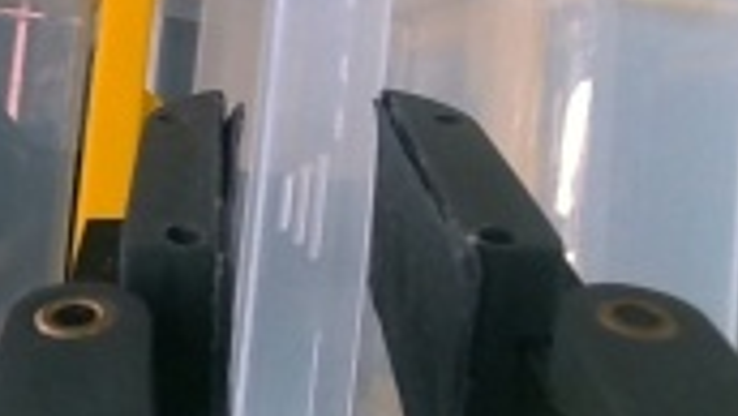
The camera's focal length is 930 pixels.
What depth does the camera see point (353,32) at? Report lengths in cm. Round it. Answer: 10 centimetres
From the camera's point of view, is point (2,143) or point (27,409) farther away? Answer: point (2,143)
For this image, determine the depth of point (126,400). Report lengths in cm. Round it. Answer: 6 centimetres
Tell me the distance between the camera and point (23,190). Report lengths in cm. Round it. Answer: 20 centimetres
Depth estimate for point (182,280), please. Report lengths in cm. Round it. Answer: 8 centimetres
